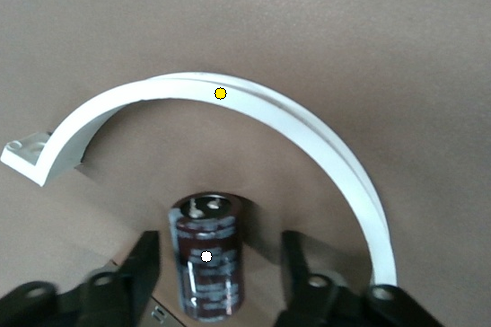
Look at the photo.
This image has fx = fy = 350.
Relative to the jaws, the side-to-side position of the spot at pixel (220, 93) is 0.3 cm to the right.
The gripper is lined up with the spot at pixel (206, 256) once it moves 0.3 cm to the left and 1.6 cm up.
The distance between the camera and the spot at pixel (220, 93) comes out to 11.9 cm.
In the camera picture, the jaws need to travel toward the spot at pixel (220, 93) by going up.
